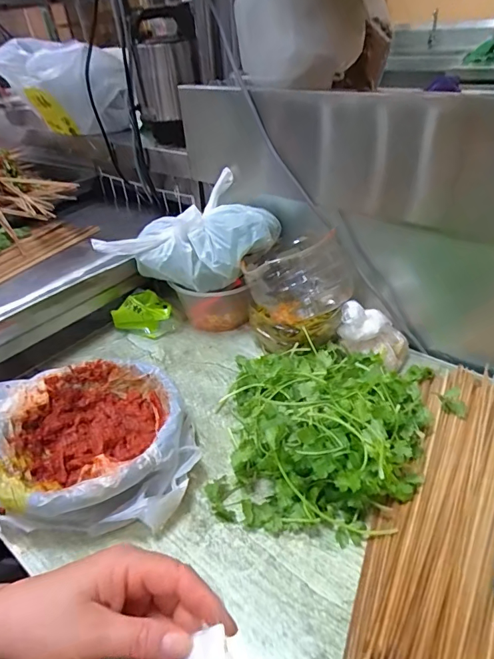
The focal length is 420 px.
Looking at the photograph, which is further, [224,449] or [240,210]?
[240,210]

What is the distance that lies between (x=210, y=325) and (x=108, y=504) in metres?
0.355

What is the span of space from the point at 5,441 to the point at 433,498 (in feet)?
1.552

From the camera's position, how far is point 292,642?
357mm

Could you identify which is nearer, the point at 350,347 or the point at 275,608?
the point at 275,608

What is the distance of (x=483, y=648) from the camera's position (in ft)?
1.079

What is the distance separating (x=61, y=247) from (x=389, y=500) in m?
0.652

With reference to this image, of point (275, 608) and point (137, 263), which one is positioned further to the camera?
point (137, 263)

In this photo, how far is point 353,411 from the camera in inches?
18.58

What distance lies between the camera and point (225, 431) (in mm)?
542

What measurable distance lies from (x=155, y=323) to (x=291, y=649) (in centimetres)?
49.8

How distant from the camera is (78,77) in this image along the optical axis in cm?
77.1

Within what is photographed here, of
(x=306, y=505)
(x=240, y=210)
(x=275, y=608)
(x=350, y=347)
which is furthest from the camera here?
(x=240, y=210)

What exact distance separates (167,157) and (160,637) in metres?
0.753

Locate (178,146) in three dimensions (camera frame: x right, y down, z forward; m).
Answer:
(-0.127, -0.342, 0.777)

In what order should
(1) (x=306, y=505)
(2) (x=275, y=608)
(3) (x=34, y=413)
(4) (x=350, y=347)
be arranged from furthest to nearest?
(4) (x=350, y=347)
(3) (x=34, y=413)
(1) (x=306, y=505)
(2) (x=275, y=608)

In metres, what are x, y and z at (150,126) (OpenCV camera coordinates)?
(-0.182, -0.383, 0.783)

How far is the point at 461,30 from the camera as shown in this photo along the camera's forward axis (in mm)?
2147

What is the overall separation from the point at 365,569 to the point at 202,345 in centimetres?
40.2

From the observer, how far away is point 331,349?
2.002ft

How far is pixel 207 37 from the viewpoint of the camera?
28.14 inches

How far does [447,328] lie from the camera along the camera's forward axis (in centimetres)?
69.8

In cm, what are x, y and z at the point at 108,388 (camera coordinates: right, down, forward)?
(-18.9, 8.1, 57.1)
